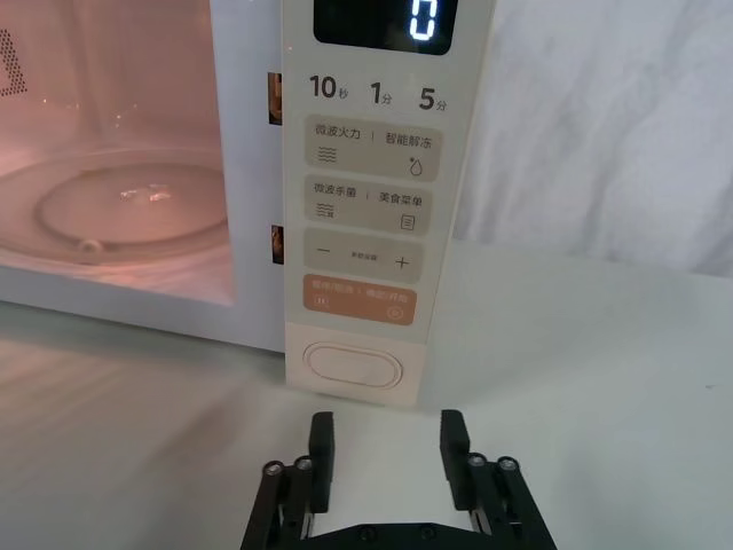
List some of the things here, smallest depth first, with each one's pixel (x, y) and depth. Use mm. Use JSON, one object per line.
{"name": "white microwave oven", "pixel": [229, 171], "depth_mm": 213}
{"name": "glass turntable plate", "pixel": [112, 206], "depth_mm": 391}

